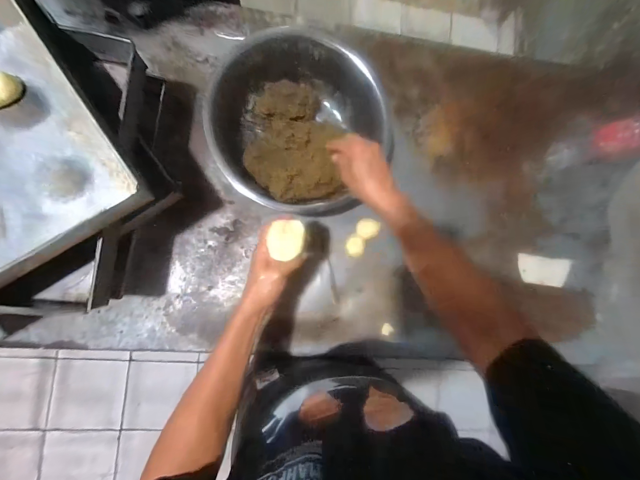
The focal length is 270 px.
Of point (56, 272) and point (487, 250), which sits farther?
point (487, 250)

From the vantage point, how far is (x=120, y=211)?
403 mm

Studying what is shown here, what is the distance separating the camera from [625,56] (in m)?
1.018

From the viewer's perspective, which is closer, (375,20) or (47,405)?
(47,405)

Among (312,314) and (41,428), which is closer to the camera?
(312,314)

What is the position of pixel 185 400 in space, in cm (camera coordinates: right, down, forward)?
(-17.8, 21.2, 35.9)

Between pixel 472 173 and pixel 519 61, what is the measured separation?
0.272 m

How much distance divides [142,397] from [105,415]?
17.0 cm

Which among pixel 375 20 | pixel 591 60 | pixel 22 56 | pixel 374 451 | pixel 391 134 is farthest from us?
pixel 375 20

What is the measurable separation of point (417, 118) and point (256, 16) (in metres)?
0.473

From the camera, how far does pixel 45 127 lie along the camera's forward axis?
0.424 metres

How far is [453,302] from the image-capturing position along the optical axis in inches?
14.81

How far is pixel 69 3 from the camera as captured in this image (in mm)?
588

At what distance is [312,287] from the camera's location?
2.123 ft

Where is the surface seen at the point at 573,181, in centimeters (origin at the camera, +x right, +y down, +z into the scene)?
(68.7, -15.9, 73.5)

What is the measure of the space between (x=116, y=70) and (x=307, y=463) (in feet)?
2.255

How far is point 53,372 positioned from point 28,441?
377mm

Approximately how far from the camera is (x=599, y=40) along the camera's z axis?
43.90 inches

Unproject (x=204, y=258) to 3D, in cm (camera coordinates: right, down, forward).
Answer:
(-26.1, 4.3, 61.5)

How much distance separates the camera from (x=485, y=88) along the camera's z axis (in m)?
0.688

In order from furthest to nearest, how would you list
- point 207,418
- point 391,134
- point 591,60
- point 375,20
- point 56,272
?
point 375,20 > point 591,60 > point 391,134 > point 56,272 > point 207,418

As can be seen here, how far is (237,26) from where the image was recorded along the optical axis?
0.659 metres

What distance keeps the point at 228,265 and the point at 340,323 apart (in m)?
0.297
